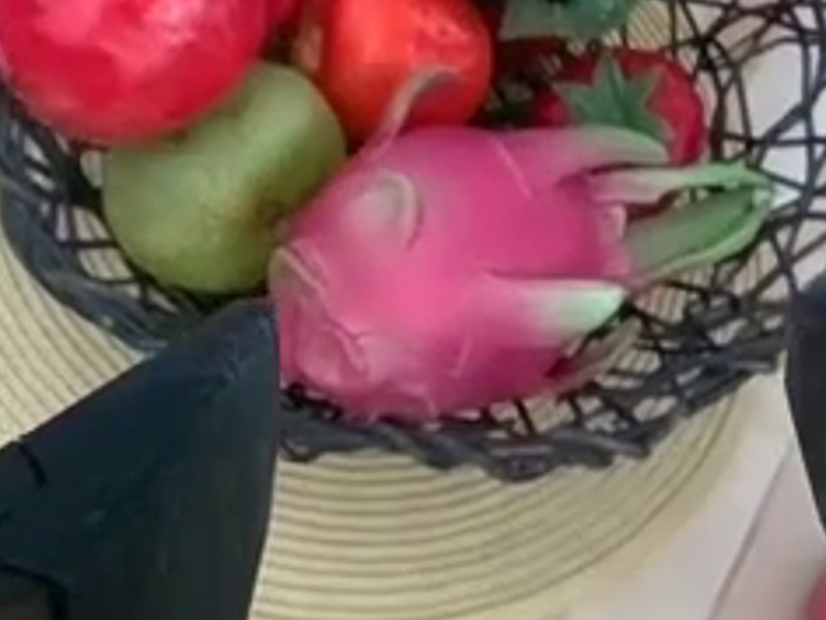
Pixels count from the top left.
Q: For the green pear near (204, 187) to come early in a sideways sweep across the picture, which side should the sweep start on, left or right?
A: Left
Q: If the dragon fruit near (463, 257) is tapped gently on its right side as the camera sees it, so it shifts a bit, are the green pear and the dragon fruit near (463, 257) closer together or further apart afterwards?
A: Closer together
